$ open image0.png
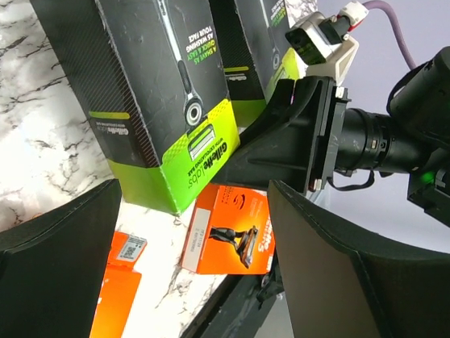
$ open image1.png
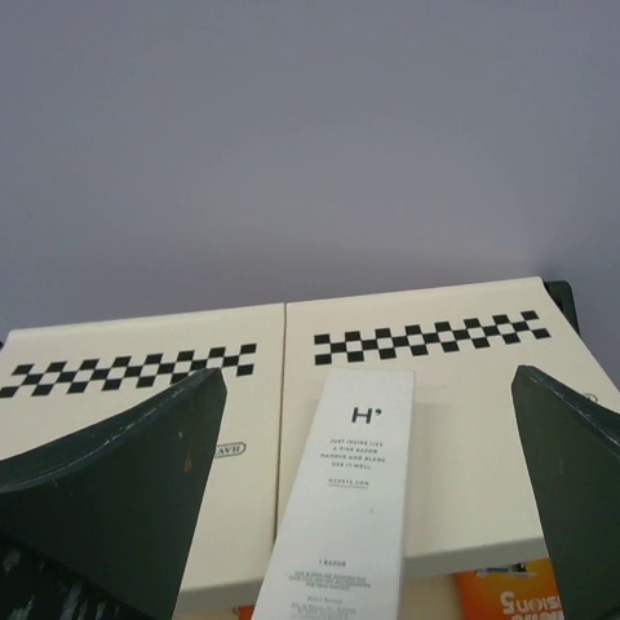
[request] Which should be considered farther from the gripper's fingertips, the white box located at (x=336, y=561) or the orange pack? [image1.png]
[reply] the orange pack
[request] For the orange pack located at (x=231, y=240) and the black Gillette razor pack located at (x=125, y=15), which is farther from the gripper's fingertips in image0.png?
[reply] the orange pack
